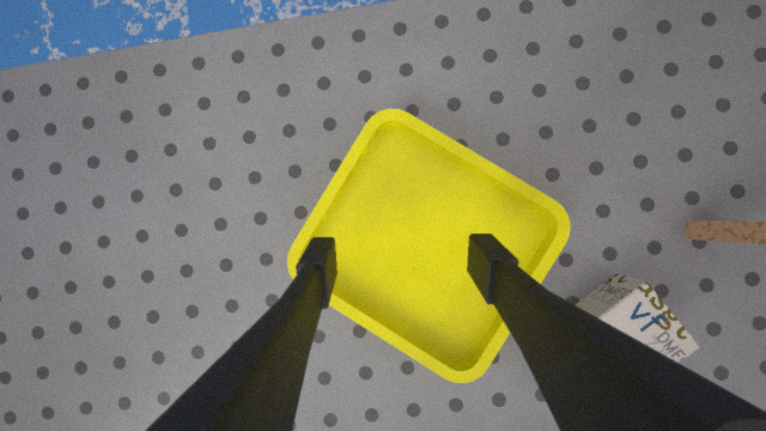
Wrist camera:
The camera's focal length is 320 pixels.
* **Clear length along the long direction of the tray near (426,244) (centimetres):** 11.1
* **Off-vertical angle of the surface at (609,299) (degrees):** 1
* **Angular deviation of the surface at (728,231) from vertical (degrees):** 0
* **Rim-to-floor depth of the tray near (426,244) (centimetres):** 1.1
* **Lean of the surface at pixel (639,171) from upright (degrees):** 90
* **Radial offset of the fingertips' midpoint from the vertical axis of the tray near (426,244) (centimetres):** 1.3
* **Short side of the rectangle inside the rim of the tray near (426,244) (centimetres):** 9.8
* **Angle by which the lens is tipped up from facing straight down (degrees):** 3
